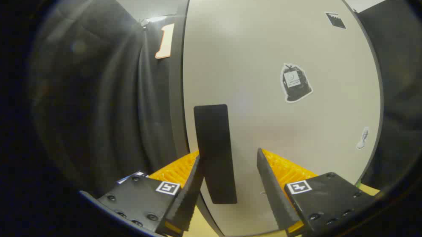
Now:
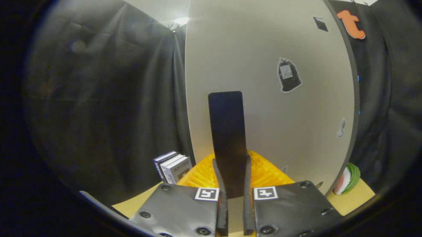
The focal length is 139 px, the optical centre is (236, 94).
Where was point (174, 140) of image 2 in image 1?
[140, 155]
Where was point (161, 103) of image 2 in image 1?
[122, 109]
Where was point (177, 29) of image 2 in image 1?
[148, 25]
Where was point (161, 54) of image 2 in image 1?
[126, 52]
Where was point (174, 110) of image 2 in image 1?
[137, 119]
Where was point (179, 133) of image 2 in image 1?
[145, 147]
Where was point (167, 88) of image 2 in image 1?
[129, 92]
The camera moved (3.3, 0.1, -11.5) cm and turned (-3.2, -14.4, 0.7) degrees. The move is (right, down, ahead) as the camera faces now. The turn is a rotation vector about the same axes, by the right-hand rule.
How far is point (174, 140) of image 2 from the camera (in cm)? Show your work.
Same point in image 1: (140, 155)
Lens distortion: too large to triangulate
Depth ≈ 84.4 cm
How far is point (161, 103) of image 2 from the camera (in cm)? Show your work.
Same point in image 1: (122, 109)
Lens distortion: too large to triangulate
Depth ≈ 79.3 cm
